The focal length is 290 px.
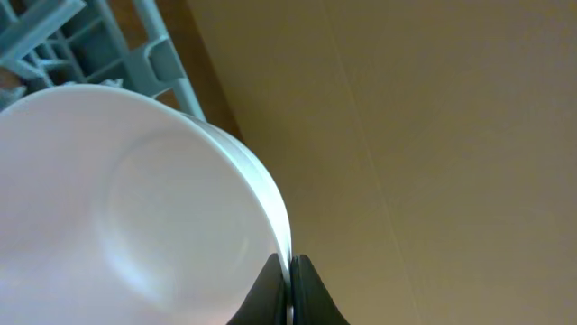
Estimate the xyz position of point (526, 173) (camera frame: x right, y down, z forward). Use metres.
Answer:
(0.304, 0.016, 0.366)

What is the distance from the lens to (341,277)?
0.49 meters

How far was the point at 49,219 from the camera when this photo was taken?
0.12 metres

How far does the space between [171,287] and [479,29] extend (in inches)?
16.22

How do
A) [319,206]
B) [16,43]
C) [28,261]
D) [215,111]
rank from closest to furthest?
[28,261], [16,43], [215,111], [319,206]

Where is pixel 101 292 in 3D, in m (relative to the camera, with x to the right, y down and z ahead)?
(-0.081, 0.057, 0.126)

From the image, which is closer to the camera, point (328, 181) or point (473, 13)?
point (473, 13)

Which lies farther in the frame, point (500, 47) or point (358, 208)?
point (358, 208)

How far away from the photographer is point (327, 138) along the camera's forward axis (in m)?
0.44

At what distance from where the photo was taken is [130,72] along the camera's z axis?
228 millimetres

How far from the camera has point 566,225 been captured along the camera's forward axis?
1.202 feet

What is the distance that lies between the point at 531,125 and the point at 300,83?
0.30 metres

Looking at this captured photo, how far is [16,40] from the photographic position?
190 millimetres

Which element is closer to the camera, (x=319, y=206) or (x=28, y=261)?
(x=28, y=261)

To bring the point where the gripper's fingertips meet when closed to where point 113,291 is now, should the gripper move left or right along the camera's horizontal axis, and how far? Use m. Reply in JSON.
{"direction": "left", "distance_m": 0.077}

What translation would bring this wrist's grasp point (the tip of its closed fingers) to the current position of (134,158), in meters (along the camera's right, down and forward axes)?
(-0.064, -0.036, 0.028)

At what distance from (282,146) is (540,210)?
356 millimetres

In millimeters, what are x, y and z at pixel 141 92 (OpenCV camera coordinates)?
(-113, -54, 229)

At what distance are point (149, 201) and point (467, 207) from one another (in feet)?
1.35

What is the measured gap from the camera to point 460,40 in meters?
0.35

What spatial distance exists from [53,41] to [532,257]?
0.58 meters

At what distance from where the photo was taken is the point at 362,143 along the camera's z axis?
42.5 centimetres

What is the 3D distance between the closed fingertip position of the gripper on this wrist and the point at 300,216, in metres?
0.40

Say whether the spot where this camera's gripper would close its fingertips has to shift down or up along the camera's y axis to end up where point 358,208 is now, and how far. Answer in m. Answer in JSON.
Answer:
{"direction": "down", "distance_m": 0.037}

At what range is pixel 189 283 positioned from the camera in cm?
13.8

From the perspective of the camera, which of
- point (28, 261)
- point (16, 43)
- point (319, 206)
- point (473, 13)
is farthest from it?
point (319, 206)

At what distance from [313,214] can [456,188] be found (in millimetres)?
212
